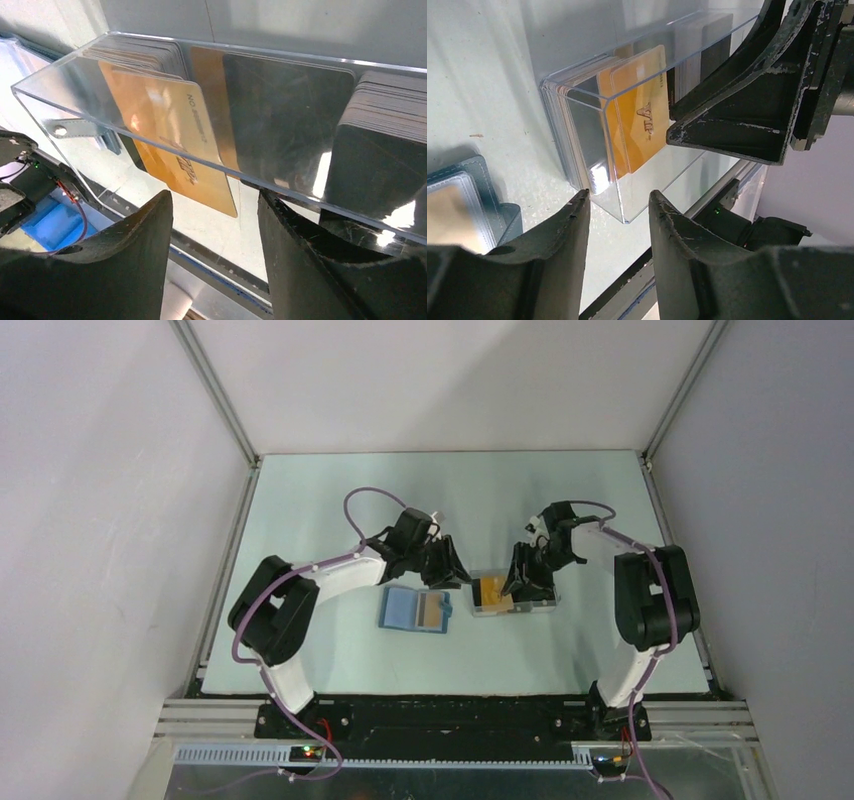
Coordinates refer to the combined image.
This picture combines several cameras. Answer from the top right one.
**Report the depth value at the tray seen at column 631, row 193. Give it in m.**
0.303 m

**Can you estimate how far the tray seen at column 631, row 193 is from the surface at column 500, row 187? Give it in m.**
0.149 m

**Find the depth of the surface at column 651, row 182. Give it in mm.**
328 mm

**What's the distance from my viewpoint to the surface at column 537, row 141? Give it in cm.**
19.0 cm

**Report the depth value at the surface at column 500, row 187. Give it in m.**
0.179 m

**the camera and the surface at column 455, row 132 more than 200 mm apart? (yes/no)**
no

